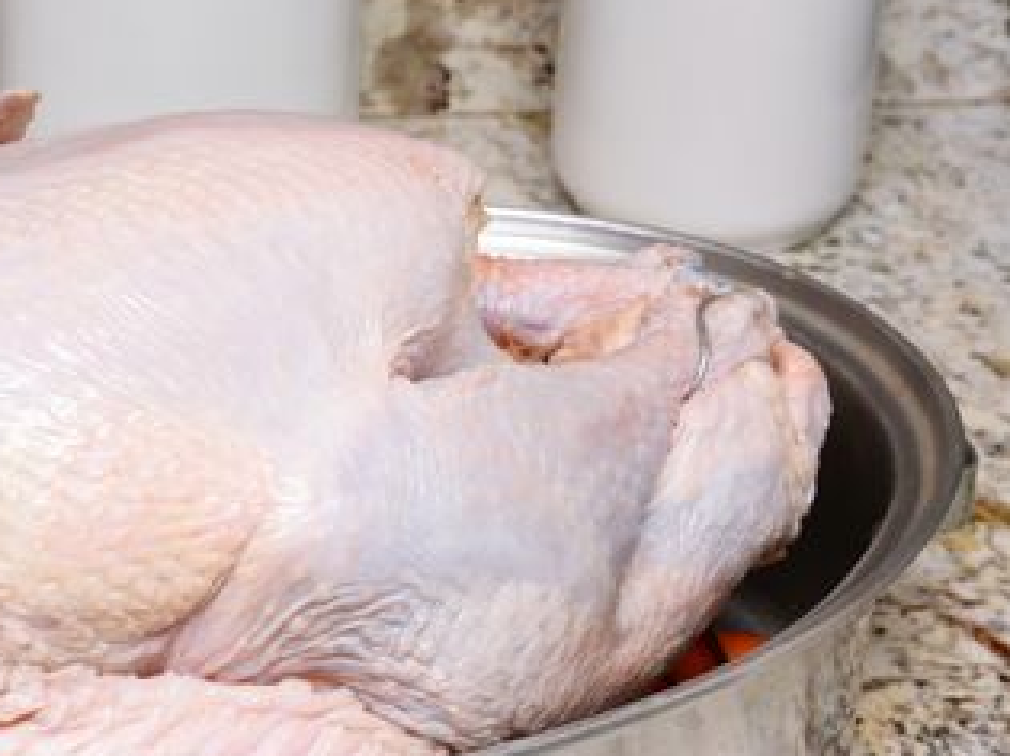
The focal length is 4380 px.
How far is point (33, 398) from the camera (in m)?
1.191
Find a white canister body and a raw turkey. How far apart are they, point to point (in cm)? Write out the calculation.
White canister body: pixel (716, 72), depth ≈ 159.4 cm
Raw turkey: pixel (155, 478), depth ≈ 119.2 cm
Offset in the image plane ≈ 24.6 cm
Depth offset = 159.4 - 119.2 = 40.2 cm
Distance = √(offset in the image plane² + depth offset²) = √(24.6² + 40.2²) = 47.1 cm
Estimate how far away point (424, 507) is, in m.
1.221
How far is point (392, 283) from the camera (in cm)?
124.9
